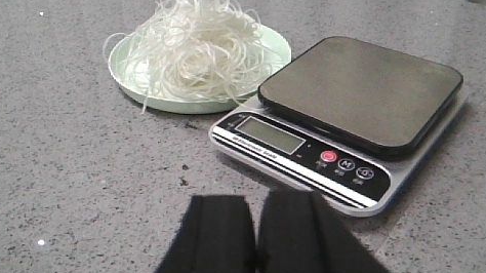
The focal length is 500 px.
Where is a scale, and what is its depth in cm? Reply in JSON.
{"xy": [341, 124], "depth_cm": 38.7}
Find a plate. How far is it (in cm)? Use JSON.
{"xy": [273, 40], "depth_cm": 54.2}
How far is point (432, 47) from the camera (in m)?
0.564
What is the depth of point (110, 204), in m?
0.365
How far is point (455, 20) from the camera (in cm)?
62.3
